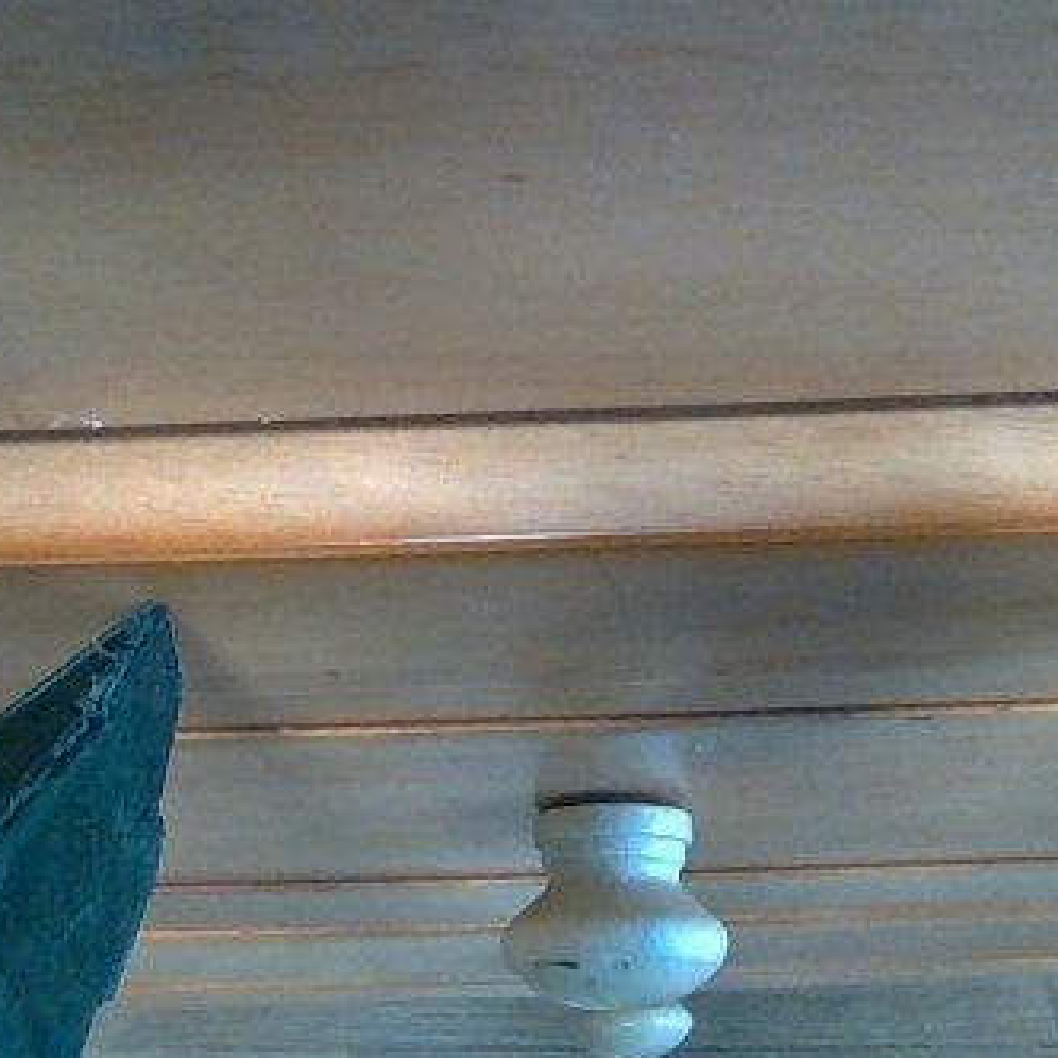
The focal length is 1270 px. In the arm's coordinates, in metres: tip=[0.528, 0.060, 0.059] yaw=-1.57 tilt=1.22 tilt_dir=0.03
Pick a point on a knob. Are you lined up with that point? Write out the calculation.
Knob: pixel (616, 944)
Where the gripper would land, going straight down: (665, 631)
Gap right in the picture ≈ -0.006 m
Gap up in the picture ≈ -0.011 m
Picture right, in the arm's axes = (cos(yaw), sin(yaw)) = (cos(-1.57), sin(-1.57)) = (0.001, -1.000)
Picture up, in the arm's axes = (-sin(yaw), cos(yaw)) = (1.000, 0.001)
Move = gap right · picture right + gap up · picture up = -0.006 · (0.001, -1.000) + (-0.011) · (1.000, 0.001) = (-0.011, 0.006) m
Goal = tip + move = (0.528, 0.060) + (-0.011, 0.006) = (0.517, 0.066) m
Length of the move = √((-0.011)² + 0.006²) = 0.013 m
Lined up (within 0.02 m)? 0.013 < 0.02, so yes
